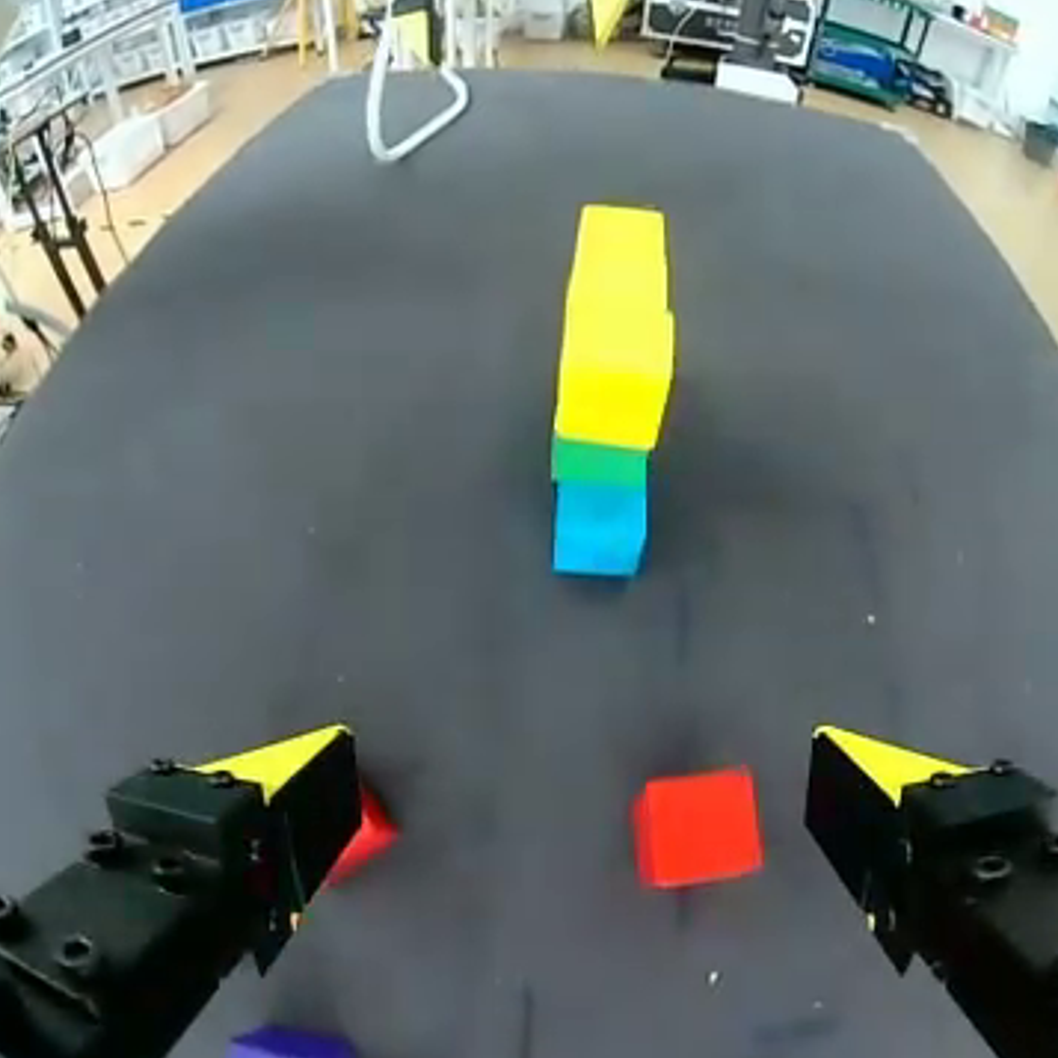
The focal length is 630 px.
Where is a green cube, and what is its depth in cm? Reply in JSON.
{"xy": [582, 463], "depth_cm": 19.6}
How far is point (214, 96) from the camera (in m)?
2.517
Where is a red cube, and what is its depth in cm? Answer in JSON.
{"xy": [694, 822], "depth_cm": 15.5}
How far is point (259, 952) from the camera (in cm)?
6.1
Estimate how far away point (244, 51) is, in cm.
291.6
